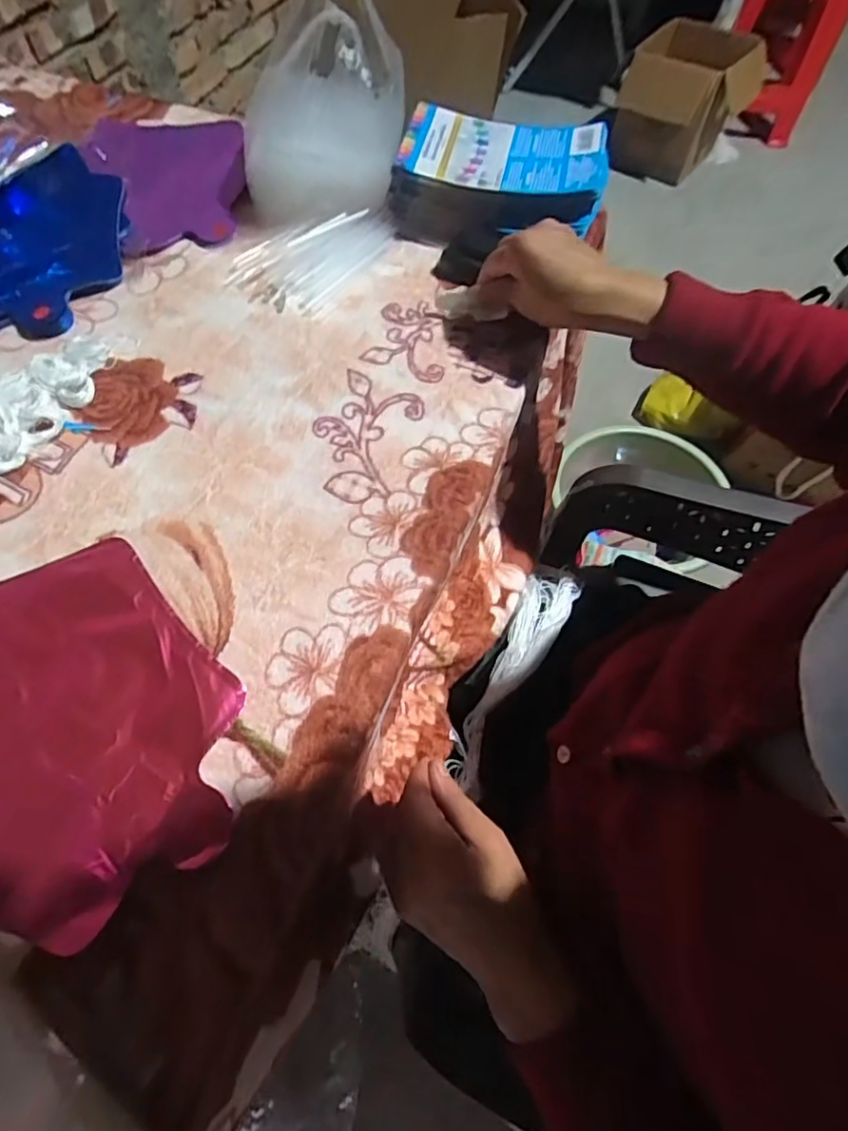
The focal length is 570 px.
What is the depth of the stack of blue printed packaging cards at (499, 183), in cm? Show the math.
Endpoints: (392, 169), (603, 192)
Physical size ≈ 20.8 cm
Size in the image = √((603 − 392)² + (192 − 169)²) = 212 px
Distance from the camera = focal length × physical size / size in the image = 570 × 20.8 / 212 = 55.9 cm
